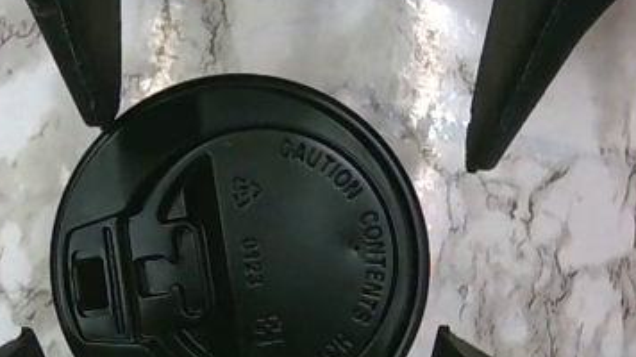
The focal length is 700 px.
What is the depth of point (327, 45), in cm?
28.2
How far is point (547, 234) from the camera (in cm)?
27.1
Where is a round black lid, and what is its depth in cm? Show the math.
Location: (240, 252)
Opposite edges: (52, 264), (427, 264)
Apparent size = 427 - 52 = 375 px
True size ~ 8.4 cm
Depth = focal length * true size / apparent size = 700 * 8.4 / 375 = 15.7 cm
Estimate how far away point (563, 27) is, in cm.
11.6
